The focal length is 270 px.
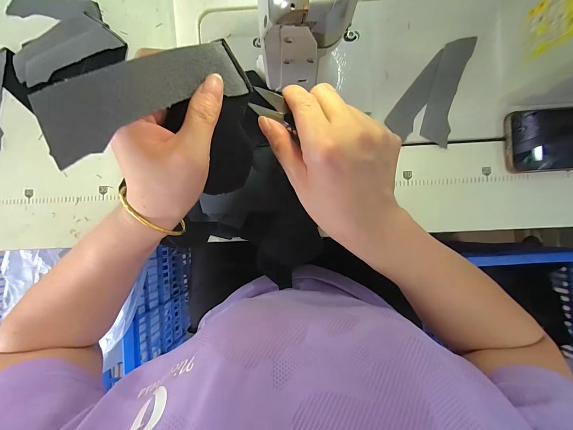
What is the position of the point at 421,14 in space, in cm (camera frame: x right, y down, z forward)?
(16.7, -24.7, 33.6)

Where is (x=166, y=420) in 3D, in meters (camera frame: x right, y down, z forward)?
(-0.069, 0.119, 0.157)

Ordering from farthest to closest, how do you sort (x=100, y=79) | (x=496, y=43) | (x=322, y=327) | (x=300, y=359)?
(x=496, y=43) → (x=322, y=327) → (x=300, y=359) → (x=100, y=79)

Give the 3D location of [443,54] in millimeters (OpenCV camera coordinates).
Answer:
(195, -199, 338)

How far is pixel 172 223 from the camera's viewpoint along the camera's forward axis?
0.691 feet

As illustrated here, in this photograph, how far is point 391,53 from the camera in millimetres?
345

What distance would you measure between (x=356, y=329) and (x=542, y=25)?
14.16 inches

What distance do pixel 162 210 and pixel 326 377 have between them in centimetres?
15.9

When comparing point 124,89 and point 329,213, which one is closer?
point 124,89

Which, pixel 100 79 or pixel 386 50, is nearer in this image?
pixel 100 79

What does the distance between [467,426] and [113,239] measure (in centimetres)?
26.4

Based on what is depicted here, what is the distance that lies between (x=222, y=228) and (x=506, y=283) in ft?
3.072

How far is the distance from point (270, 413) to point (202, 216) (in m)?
0.233

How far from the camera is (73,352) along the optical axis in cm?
27.7

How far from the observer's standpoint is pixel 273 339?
19.0 centimetres

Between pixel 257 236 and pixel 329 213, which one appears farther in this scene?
pixel 257 236

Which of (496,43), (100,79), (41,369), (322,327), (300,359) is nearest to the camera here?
(100,79)

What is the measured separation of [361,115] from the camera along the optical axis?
0.632 feet

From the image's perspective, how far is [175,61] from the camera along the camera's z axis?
170 millimetres

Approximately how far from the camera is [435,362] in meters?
0.184

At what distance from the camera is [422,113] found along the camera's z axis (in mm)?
347

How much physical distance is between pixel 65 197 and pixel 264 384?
36.6 cm

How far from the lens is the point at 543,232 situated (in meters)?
1.002
